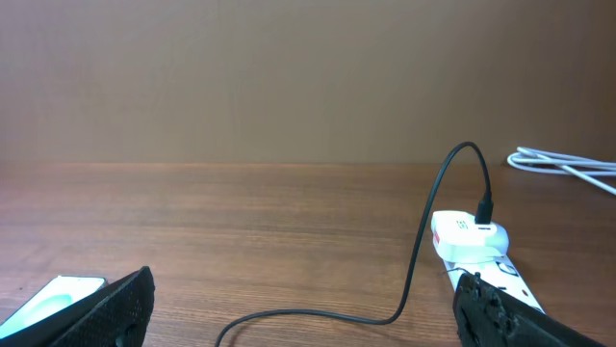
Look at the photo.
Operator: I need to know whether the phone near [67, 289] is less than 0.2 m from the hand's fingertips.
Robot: no
